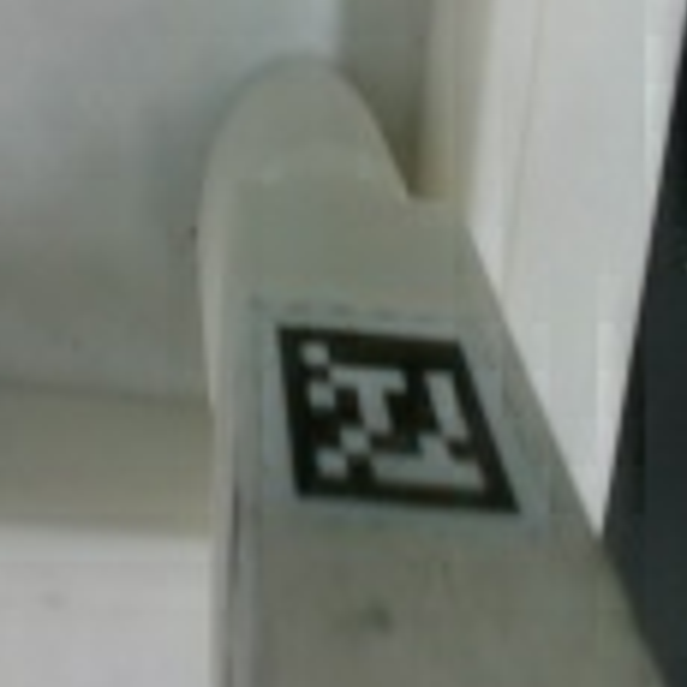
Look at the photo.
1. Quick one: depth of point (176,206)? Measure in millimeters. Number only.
152
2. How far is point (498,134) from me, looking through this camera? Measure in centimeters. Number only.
13.1
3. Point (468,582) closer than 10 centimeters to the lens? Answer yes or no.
Yes.
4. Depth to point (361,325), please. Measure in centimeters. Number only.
10.0
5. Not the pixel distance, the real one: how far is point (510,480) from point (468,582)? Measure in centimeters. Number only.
1.1
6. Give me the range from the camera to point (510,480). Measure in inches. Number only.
3.4
